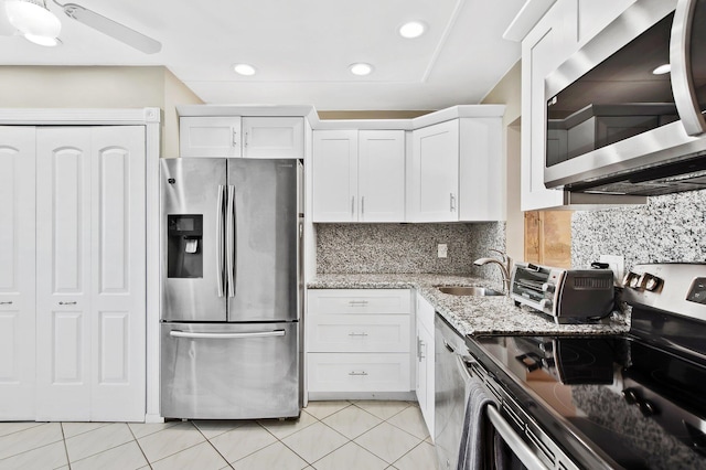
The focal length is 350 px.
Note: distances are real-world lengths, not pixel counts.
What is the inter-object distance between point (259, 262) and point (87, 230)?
1.17 m

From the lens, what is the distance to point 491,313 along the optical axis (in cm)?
157

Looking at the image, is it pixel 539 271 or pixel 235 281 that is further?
pixel 235 281

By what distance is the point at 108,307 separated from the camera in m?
2.35

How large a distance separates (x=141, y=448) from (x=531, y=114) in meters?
2.82

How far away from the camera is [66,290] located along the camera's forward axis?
7.68 feet

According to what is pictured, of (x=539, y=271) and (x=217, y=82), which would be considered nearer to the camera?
(x=539, y=271)

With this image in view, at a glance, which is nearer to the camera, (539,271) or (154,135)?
(539,271)

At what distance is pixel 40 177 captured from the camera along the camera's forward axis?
232 centimetres

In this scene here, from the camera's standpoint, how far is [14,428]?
2283mm

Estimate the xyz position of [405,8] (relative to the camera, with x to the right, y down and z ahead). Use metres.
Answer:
(0.27, -1.16, 1.78)

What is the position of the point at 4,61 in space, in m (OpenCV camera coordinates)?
(-2.32, -1.16, 2.32)

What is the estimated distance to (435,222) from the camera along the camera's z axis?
2.88 m

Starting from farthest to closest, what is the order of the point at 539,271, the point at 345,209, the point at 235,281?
1. the point at 345,209
2. the point at 235,281
3. the point at 539,271

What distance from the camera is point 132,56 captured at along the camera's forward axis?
2.27 m

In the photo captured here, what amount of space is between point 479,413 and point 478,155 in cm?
208

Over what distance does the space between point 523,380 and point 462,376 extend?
17.8 inches

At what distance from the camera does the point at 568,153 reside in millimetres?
1094

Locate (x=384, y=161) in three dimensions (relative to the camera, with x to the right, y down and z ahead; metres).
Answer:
(0.26, -0.62, 2.92)

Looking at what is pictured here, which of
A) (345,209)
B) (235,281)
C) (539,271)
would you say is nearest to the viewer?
(539,271)

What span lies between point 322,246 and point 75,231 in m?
1.81

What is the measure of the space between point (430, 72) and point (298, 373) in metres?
2.27

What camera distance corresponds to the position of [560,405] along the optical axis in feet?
2.53
